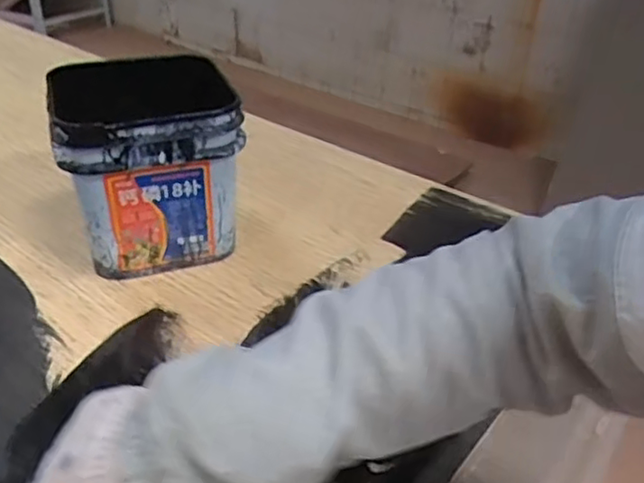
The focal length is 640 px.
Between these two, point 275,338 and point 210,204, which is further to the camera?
point 210,204

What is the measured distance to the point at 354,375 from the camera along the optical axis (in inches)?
14.59

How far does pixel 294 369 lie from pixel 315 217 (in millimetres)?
518

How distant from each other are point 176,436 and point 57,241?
53.5 cm

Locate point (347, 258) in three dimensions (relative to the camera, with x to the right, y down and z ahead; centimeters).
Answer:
(3.2, 2.1, 81.1)

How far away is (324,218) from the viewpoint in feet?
2.87

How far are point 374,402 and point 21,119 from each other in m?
0.93

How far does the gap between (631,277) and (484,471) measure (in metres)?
0.31

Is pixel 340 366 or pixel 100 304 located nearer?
pixel 340 366

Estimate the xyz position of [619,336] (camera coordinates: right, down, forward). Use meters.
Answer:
(0.150, 0.048, 0.324)

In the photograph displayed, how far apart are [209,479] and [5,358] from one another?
386 millimetres

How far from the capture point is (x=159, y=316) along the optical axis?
27.84 inches

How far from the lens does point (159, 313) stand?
71.1 centimetres

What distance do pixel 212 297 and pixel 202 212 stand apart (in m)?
0.10

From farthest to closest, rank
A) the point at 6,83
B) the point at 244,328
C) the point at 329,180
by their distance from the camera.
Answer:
the point at 6,83, the point at 329,180, the point at 244,328

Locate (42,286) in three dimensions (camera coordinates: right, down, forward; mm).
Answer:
(-322, 51, 740)

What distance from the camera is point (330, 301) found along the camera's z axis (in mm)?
391

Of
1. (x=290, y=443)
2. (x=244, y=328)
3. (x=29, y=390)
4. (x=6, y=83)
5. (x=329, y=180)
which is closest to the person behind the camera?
(x=290, y=443)

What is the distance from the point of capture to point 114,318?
0.70 m

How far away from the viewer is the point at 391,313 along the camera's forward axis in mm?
375

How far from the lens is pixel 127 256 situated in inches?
28.97

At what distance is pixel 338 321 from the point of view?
374 millimetres

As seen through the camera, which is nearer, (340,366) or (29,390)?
(340,366)
